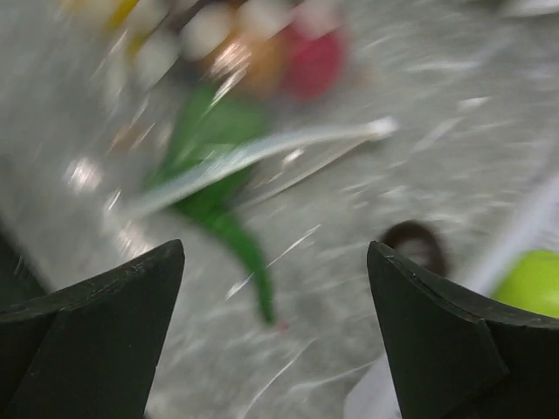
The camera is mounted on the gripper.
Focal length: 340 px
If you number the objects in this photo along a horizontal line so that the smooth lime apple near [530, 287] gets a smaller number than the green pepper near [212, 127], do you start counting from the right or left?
Right
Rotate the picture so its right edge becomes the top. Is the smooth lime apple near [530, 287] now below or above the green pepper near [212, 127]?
Above
